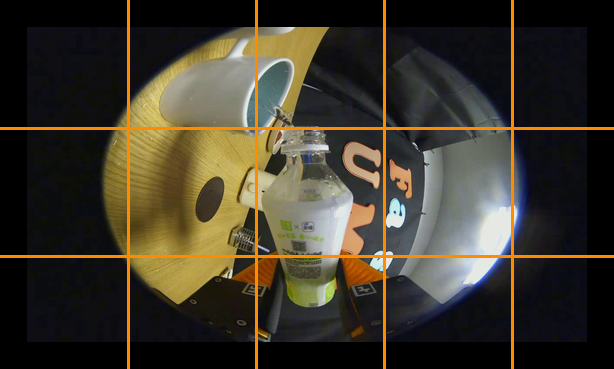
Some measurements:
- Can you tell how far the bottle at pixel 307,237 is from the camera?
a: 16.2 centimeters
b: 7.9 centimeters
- b
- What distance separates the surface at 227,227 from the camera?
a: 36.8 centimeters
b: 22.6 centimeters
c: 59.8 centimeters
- a
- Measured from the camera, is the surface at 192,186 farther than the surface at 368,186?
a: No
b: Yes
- a
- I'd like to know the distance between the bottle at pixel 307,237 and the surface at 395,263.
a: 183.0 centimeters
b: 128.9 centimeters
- b
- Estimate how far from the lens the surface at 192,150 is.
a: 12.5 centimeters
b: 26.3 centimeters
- a
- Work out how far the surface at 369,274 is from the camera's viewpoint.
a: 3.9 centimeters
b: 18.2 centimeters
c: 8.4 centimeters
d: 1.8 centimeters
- c
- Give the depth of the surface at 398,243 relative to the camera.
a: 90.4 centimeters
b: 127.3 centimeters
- a
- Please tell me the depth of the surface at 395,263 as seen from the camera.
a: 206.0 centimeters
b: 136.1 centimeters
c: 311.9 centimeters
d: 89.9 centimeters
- d
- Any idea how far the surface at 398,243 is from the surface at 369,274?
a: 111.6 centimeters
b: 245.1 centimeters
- a
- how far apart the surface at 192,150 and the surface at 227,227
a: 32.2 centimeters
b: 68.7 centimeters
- a
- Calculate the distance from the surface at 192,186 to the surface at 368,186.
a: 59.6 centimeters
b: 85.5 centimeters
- b
